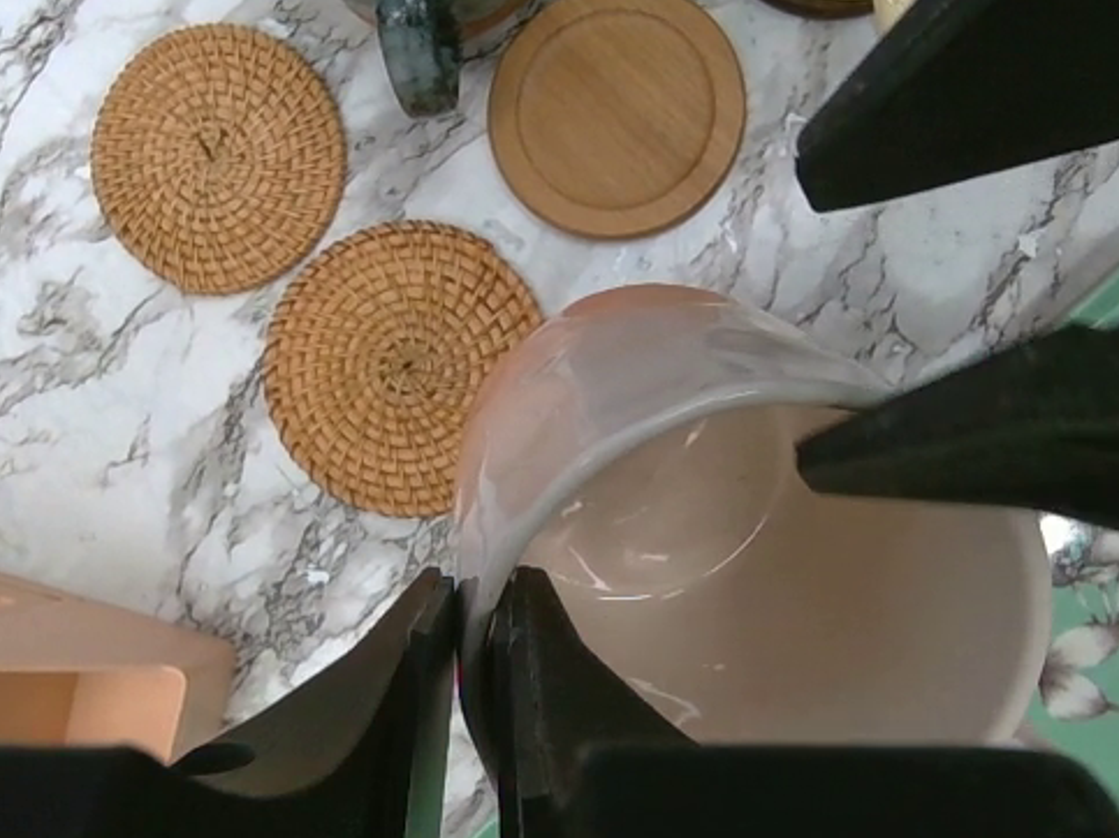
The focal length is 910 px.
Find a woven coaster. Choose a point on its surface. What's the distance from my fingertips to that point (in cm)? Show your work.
Where the fingertips would meet: pixel (478, 586), depth ≈ 14.9 cm
Woven coaster: pixel (218, 137), depth ≈ 33.5 cm
Ahead = object depth - fingertip depth = 33.5 - 14.9 = 18.6 cm
Right of the fingertips ≈ -10.6 cm
Down from the fingertips ≈ -14.3 cm
Total distance = √(ahead² + right² + down²) = √(18.6² + (-10.6)² + (-14.3)²) = 25.7 cm
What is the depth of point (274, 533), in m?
0.345
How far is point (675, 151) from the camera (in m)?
0.316
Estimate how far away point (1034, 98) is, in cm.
11.6
